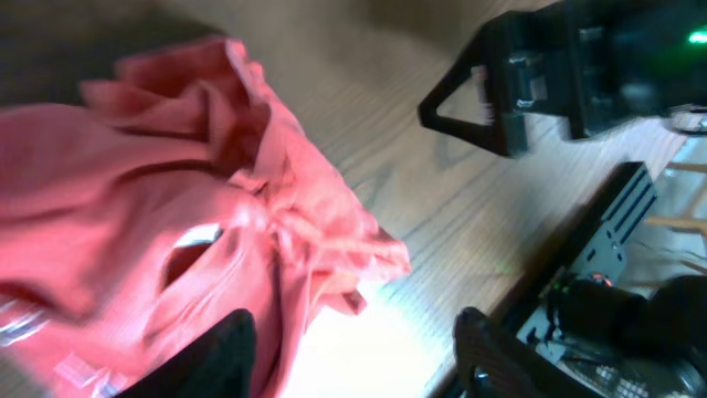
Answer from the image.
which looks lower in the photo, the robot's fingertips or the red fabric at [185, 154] the robot's fingertips
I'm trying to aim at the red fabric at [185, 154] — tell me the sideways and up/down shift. left: 3.0 inches; up: 0.7 inches
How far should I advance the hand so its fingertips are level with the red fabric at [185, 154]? ~3.3 inches
